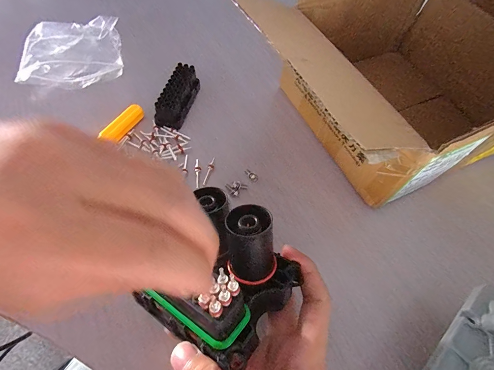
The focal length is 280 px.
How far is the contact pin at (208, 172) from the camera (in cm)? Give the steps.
Edges: (213, 157), (204, 186)
Real span ≈ 2.9 cm
Span in pixels = √((213 − 204)² + (186 − 157)²) = 30 px
Depth = focal length × real span ÷ span in pixels = 280 × 2.9 ÷ 30 = 27.1 cm
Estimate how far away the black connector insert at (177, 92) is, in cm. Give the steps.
Edges: (192, 65), (161, 126)
Real span ≈ 7.3 cm
Span in pixels = √((192 − 161)² + (126 − 65)²) = 68 px
Depth = focal length × real span ÷ span in pixels = 280 × 7.3 ÷ 68 = 30.1 cm
